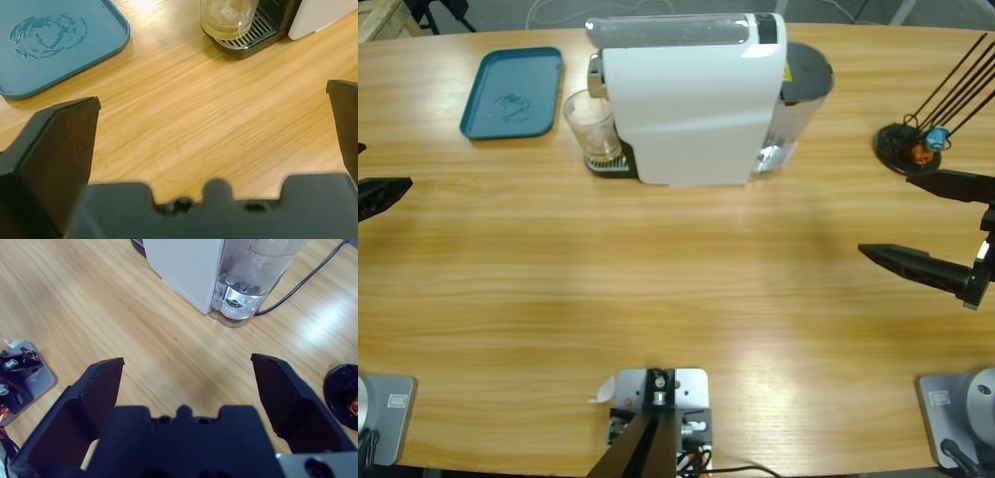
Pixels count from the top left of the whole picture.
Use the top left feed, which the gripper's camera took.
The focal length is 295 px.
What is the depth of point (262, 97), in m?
0.353
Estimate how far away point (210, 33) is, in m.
0.360
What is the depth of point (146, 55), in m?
0.369
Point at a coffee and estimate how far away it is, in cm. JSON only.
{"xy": [228, 22], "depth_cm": 33.4}
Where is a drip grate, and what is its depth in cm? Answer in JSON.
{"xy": [254, 36], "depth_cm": 36.4}
